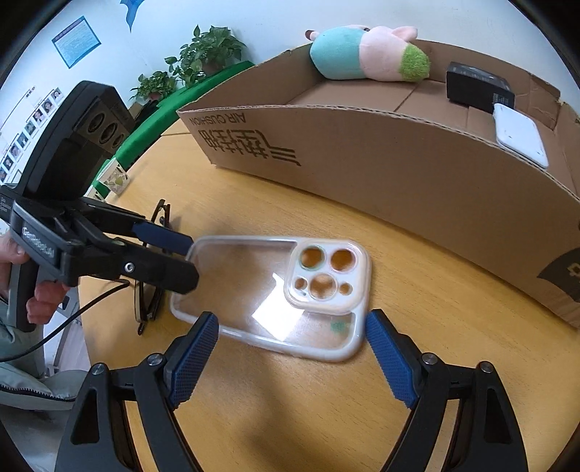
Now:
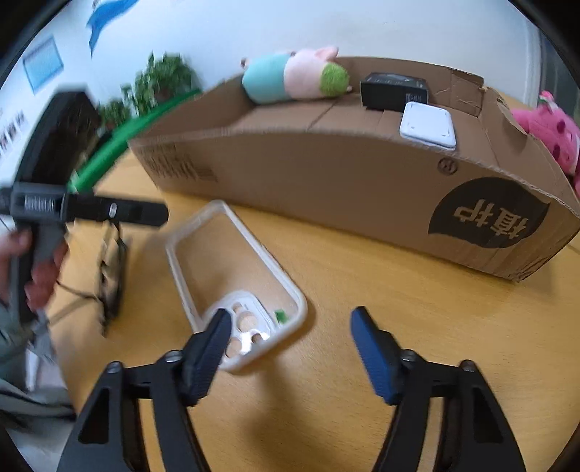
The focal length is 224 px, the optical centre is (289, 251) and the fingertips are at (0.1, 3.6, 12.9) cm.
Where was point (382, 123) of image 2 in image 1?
[471, 122]
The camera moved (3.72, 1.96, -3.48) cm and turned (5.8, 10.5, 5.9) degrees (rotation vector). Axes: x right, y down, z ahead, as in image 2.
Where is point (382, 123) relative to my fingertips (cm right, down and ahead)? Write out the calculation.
Match in image 1: (471, 122)
Lens distortion: too large to triangulate
Depth ≈ 24.7 cm
Right of the camera ≈ 12.5 cm
Down from the camera ≈ -17.2 cm
From the fingertips = (right, down, depth) − fingertips = (12.5, -17.2, 24.7) − (0.1, 3.6, 12.9) = (12.4, -20.8, 11.8) cm
Is that point where the fingertips would close? no
